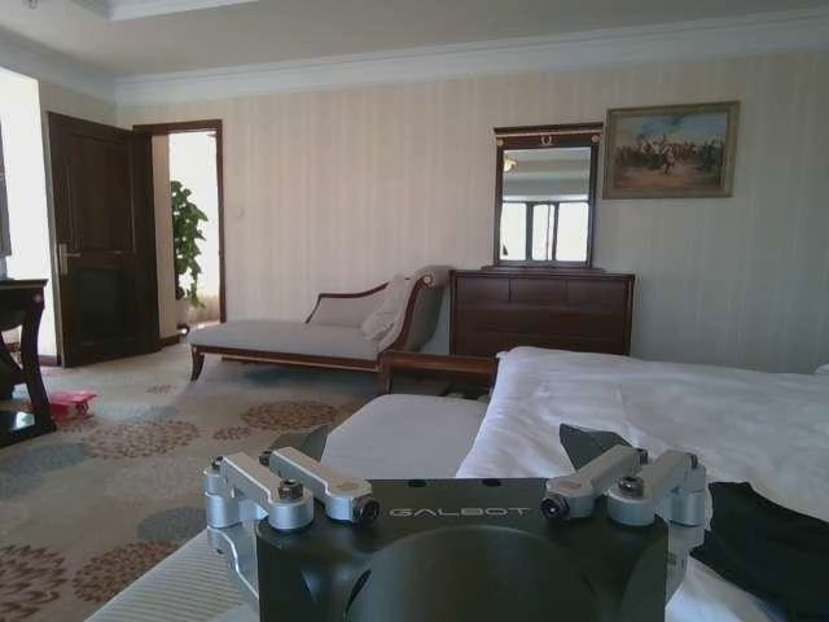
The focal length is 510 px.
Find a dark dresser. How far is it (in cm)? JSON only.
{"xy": [560, 310], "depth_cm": 323.6}
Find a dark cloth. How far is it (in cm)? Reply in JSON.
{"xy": [764, 547], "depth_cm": 51.5}
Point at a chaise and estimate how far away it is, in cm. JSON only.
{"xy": [350, 329], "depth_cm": 380.5}
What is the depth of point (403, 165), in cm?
391.9
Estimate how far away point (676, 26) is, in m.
3.287
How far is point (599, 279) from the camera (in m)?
3.156
